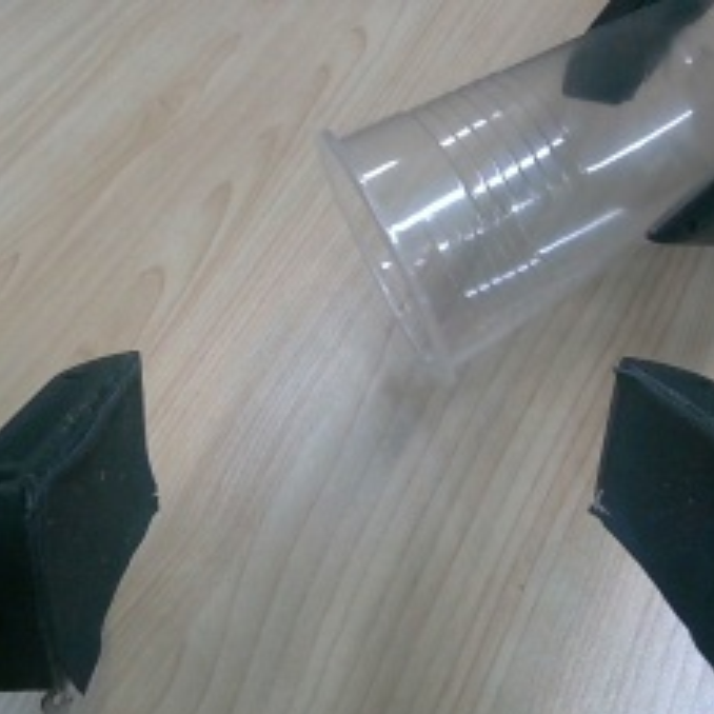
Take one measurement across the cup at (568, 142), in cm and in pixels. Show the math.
Real size ≈ 5.2 cm
Opposite edges: (531, 60), (621, 255)
Apparent size = √((621 − 531)² + (255 − 60)²) = 215 px
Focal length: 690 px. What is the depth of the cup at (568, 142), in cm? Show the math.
Depth = focal length × real size ÷ apparent size = 690 × 5.2 ÷ 215 = 16.7 cm
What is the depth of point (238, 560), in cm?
19.8
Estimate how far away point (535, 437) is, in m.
0.204
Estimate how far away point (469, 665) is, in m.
0.173
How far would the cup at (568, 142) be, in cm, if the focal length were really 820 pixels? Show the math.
Depth = focal length × real size ÷ apparent size = 820 × 5.2 ÷ 215 = 19.8 cm
